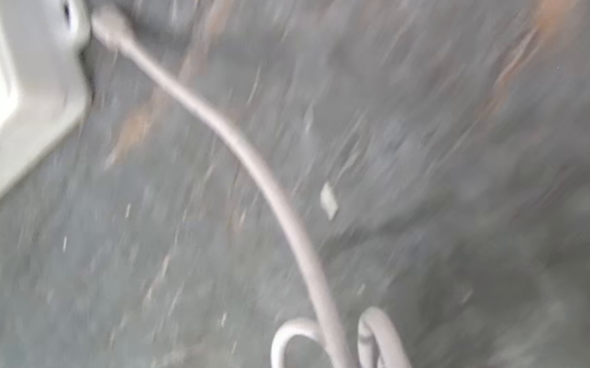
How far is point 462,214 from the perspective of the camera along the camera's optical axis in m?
0.121

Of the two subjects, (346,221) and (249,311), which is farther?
(249,311)

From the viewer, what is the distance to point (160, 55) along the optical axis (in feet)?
0.642

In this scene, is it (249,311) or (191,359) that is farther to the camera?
(191,359)

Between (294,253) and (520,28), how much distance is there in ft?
0.312

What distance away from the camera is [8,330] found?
0.277 metres

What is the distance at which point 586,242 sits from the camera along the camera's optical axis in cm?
10.1

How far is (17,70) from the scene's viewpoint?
0.667ft

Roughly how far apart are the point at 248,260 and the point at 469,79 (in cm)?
9.6

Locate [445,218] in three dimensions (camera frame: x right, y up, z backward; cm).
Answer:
(4.2, -0.9, -12.5)

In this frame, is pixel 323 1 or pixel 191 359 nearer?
pixel 323 1

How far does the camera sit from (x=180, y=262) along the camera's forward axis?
195mm

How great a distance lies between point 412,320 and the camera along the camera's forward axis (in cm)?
13.3

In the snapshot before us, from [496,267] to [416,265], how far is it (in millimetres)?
24

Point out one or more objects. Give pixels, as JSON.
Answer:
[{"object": "thin white cable", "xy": [268, 190]}]

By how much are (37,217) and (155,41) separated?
4.25 inches

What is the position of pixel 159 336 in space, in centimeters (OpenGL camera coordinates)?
(-5.0, -5.6, -20.5)

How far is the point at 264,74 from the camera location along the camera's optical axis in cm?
16.4
